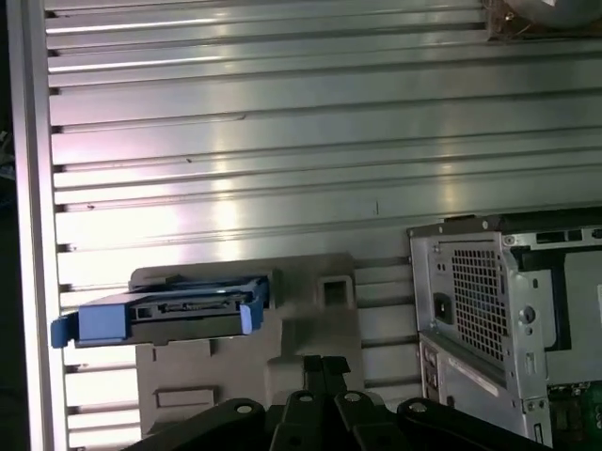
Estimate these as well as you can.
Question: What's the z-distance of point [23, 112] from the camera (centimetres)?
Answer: 37 centimetres

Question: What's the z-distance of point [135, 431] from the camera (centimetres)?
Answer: 36 centimetres

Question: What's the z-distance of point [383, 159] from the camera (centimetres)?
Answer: 38 centimetres

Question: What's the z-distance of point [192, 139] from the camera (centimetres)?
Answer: 37 centimetres

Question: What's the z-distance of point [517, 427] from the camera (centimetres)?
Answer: 21 centimetres

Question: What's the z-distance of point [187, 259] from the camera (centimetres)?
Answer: 37 centimetres

